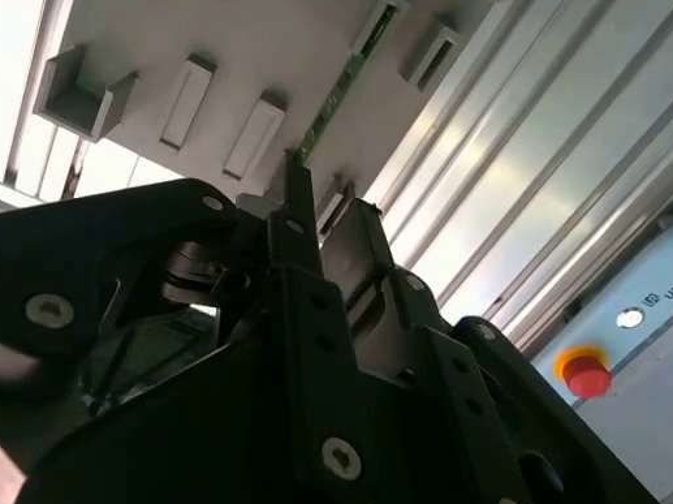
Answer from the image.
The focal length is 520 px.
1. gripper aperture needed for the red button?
2.7 cm
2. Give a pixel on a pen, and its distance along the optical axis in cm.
I can't see the pen here.
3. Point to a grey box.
x=254, y=38
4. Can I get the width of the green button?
I can't spot any green button.
